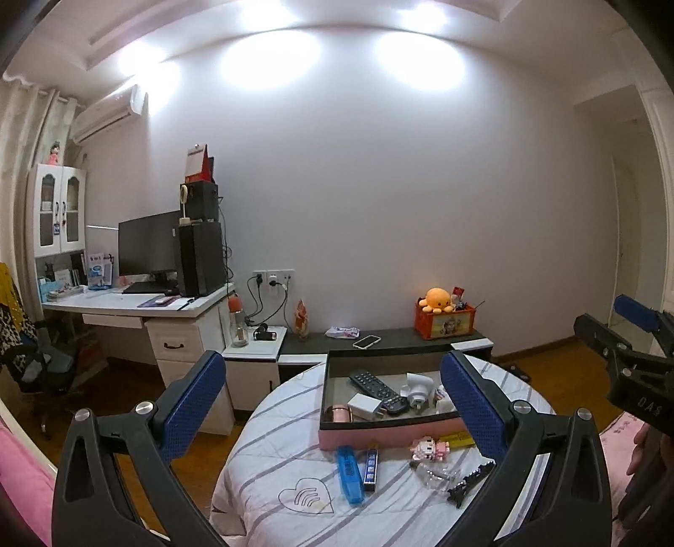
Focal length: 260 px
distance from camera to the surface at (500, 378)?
~0.44 m
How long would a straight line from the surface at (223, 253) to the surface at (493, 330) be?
~1.86 m
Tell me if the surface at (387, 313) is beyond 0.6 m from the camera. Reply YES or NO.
YES
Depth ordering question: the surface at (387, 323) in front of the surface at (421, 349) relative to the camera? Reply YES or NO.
NO
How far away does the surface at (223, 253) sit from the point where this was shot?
~1.38 m
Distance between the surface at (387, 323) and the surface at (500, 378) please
~1.11 m
